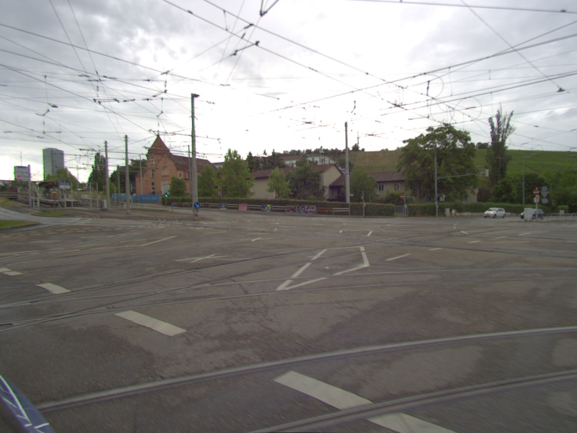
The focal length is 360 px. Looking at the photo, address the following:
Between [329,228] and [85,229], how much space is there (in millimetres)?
7761

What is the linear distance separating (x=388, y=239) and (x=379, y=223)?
6880 millimetres

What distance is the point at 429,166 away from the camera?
61555 millimetres

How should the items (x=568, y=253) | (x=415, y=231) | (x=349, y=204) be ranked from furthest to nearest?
(x=349, y=204), (x=415, y=231), (x=568, y=253)

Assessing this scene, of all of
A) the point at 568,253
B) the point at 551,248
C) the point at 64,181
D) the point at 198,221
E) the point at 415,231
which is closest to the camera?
the point at 568,253

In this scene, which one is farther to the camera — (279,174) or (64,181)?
(64,181)

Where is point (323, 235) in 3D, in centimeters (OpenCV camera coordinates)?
(105, 55, 1064)

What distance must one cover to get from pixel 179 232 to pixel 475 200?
60.3 m

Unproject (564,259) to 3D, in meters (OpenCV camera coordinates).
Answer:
(5.58, 0.85, 7.12)

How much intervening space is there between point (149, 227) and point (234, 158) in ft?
169

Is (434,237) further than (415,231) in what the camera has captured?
No

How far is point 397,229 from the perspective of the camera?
1380 centimetres

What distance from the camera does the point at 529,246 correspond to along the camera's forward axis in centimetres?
936

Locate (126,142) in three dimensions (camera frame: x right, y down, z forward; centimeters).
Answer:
(-1917, -853, 4312)

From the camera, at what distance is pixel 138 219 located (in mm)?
14699

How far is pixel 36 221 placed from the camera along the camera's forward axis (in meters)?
13.1

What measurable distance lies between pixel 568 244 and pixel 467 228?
4.88m

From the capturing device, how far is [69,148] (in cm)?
4580

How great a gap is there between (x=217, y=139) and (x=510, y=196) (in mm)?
72546

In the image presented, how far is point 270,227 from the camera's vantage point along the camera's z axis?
1296 cm

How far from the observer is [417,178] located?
68256 millimetres

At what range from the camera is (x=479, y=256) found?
7175 mm

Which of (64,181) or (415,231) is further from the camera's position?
(64,181)
